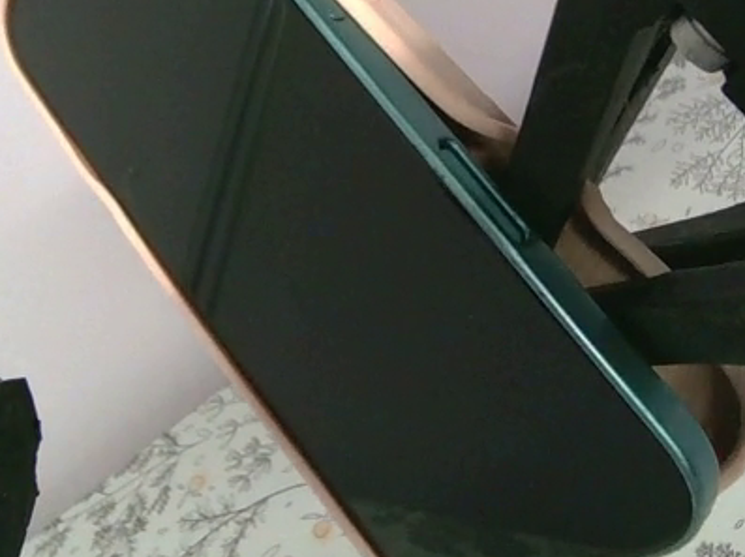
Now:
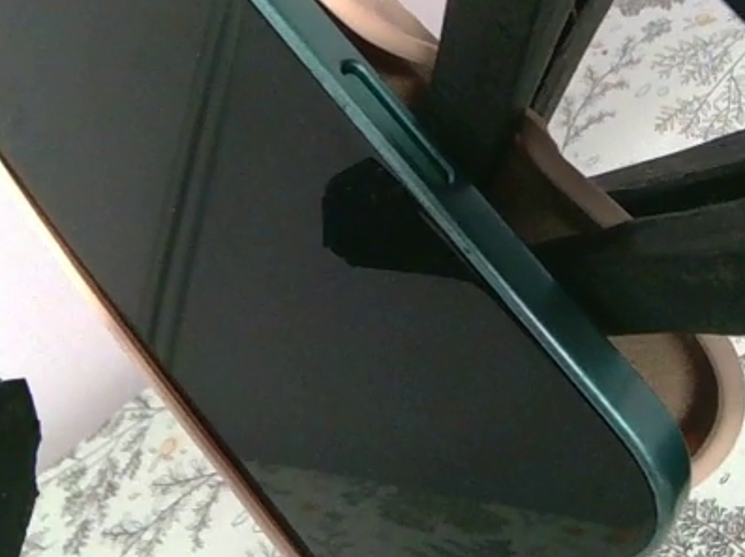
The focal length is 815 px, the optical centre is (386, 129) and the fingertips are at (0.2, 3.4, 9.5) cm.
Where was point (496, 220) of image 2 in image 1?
[560, 267]
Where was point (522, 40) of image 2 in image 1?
[590, 132]
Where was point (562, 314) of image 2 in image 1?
[612, 342]
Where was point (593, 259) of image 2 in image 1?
[640, 302]
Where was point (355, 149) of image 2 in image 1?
[446, 205]
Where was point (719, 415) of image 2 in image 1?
[742, 433]
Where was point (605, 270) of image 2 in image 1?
[649, 311]
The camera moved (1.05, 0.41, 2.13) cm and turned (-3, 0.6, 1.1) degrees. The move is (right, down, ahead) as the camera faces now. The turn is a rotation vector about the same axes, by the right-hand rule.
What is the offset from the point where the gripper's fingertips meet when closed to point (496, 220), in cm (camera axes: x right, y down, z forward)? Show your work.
Match in image 1: (560, 267)
Lens distortion: small
Without the rotation = (560, 267) rotated by (3, -0.6, -1.1) degrees = (552, 220)
Disparity in x = 552 - 496 = 56 px
Pixels from centre = 552 - 386 = 166 px
Depth = (focal length * move right - pixels from centre * move ahead) / disparity = (815 * 1.05 - 166 * 2.13) / 56 = (855.75 - 353.58) / 56 = 502.17 / 56 = 9.0 cm
Right of the camera = (x - centre x) * depth / focal length = (496 - 386) * 9.0 / 815 = 1.2 cm
Down from the camera = (y - centre y) * depth / focal length = (220 - 129) * 9.0 / 815 = 1.0 cm
From the fingertips = (right, down, depth) - fingertips = (1.2, 1.0, 9.0) - (0.2, 3.4, 9.5) = (1.0, -2.4, -0.5) cm
Between the fingers? no
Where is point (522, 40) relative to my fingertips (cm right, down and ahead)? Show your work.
Match in image 1: (590, 132)
Lens distortion: small
Without the rotation = (590, 132) rotated by (3, -0.6, -1.1) degrees = (581, 86)
Disparity in x = 581 - 522 = 59 px
Pixels from centre = 581 - 386 = 195 px
Depth = (focal length * move right - pixels from centre * move ahead) / disparity = (815 * 1.05 - 195 * 2.13) / 59 = (855.75 - 415.35) / 59 = 440.4 / 59 = 7.5 cm
Right of the camera = (x - centre x) * depth / focal length = (522 - 386) * 7.5 / 815 = 1.3 cm
Down from the camera = (y - centre y) * depth / focal length = (40 - 129) * 7.5 / 815 = -0.8 cm
From the fingertips = (right, down, depth) - fingertips = (1.3, -0.8, 7.5) - (0.2, 3.4, 9.5) = (1.1, -4.2, -2.0) cm
Between the fingers? no
